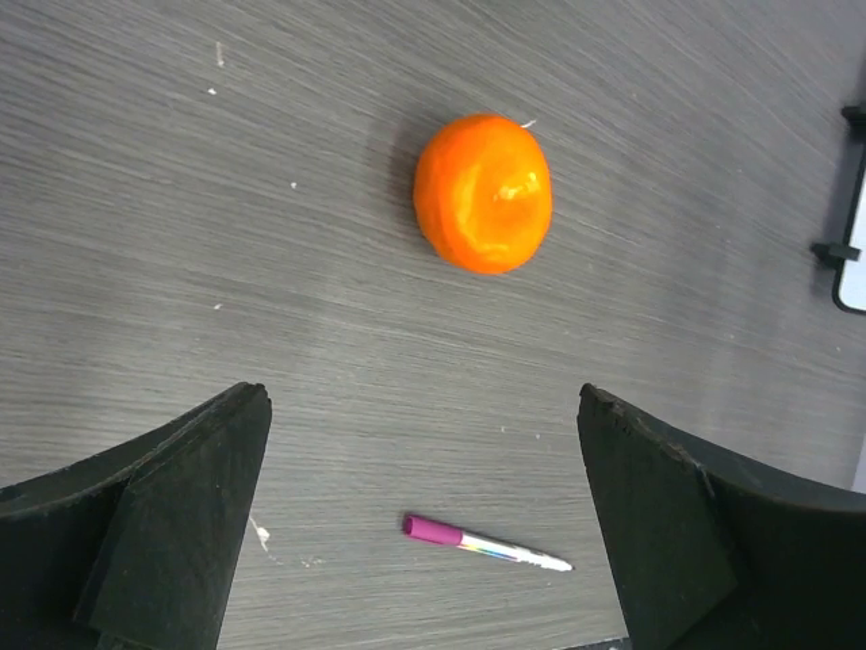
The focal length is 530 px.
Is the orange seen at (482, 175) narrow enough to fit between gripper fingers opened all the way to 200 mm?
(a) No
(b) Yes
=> b
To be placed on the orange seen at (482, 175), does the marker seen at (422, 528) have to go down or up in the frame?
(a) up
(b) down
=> a
